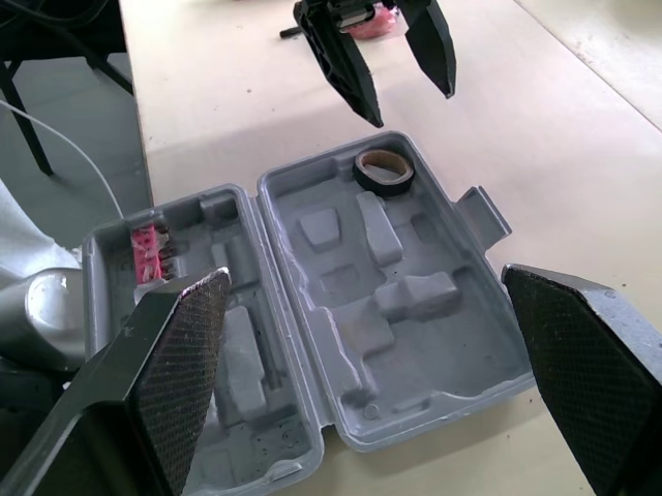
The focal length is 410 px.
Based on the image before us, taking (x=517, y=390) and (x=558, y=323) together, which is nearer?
(x=558, y=323)

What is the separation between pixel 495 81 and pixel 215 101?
25.5 centimetres

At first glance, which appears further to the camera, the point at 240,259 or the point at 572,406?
the point at 240,259

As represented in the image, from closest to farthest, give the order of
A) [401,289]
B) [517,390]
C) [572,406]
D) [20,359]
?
1. [572,406]
2. [517,390]
3. [401,289]
4. [20,359]

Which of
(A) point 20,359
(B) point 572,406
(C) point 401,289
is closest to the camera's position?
(B) point 572,406

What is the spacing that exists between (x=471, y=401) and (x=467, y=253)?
9.1 cm

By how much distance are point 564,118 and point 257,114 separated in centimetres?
25.9

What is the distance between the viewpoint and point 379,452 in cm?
21.3

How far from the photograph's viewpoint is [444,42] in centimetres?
24.1

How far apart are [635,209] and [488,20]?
0.783 feet

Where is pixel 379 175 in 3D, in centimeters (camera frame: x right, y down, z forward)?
(3.5, -5.4, 30.3)

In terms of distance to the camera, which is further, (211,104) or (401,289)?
(211,104)

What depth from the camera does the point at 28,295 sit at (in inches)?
13.40

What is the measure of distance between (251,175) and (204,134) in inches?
2.75

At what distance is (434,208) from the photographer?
280 mm

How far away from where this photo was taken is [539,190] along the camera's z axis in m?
0.290

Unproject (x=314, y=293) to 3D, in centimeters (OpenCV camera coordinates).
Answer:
(-1.1, 3.0, 26.6)

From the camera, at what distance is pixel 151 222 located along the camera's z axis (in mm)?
295

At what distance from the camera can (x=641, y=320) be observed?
6.6 cm

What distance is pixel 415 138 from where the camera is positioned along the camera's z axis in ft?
1.075

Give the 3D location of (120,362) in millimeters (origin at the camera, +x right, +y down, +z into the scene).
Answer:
(-32, 17, 61)

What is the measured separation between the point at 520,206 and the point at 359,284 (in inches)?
5.06

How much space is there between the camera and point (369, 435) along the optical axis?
0.209m
